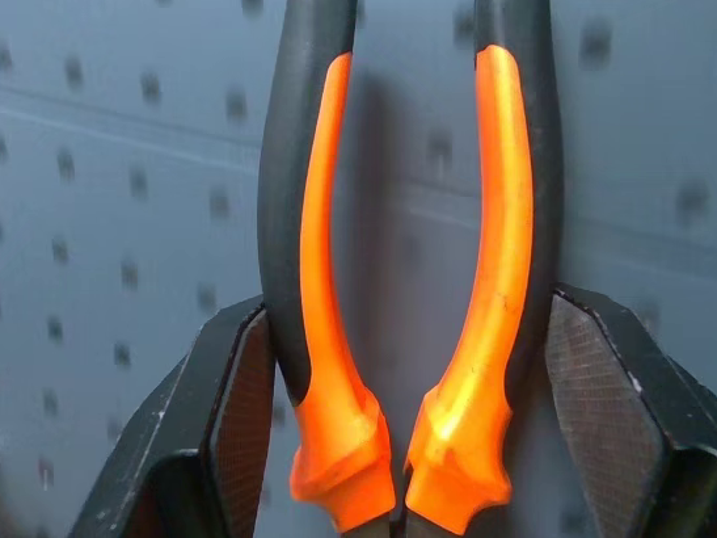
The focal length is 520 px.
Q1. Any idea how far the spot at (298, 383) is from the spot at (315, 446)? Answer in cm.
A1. 1.2 centimetres

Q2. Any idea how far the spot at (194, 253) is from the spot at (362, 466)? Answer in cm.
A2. 6.6 centimetres

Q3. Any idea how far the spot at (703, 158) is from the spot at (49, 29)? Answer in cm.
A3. 15.6 centimetres

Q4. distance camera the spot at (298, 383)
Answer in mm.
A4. About 91 millimetres from the camera.

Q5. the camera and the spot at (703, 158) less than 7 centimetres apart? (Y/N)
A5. N

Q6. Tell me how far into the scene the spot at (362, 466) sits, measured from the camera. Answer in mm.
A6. The camera is 92 millimetres from the spot at (362, 466).

